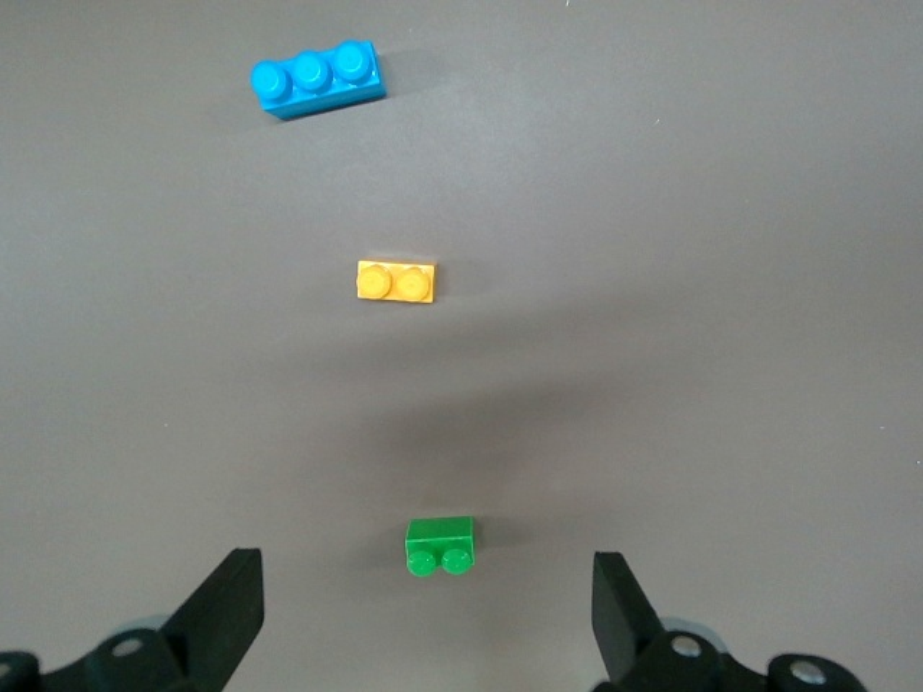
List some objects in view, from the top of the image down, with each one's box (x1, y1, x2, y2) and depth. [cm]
1. blue toy brick: [251, 40, 387, 120], 41.3 cm
2. yellow toy brick: [356, 260, 436, 303], 45.5 cm
3. green toy brick: [405, 516, 474, 577], 51.6 cm

